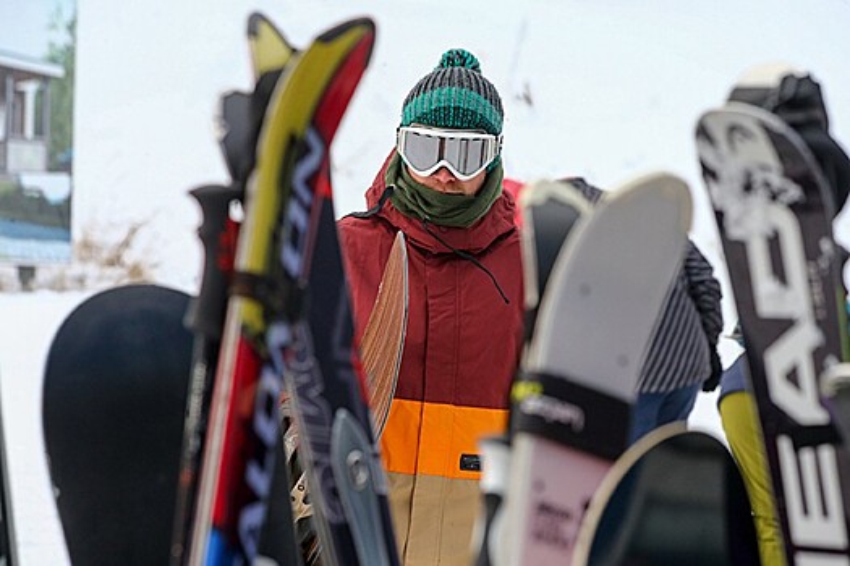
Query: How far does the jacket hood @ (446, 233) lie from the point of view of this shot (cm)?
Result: roughly 392 centimeters
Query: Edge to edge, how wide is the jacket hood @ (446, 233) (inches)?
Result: roughly 12 inches
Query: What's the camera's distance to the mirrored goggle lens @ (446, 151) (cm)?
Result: roughly 381 centimeters
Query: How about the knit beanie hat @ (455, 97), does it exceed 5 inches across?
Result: yes
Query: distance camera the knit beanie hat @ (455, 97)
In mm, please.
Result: roughly 3822 millimeters
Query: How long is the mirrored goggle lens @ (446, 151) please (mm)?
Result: roughly 194 millimeters
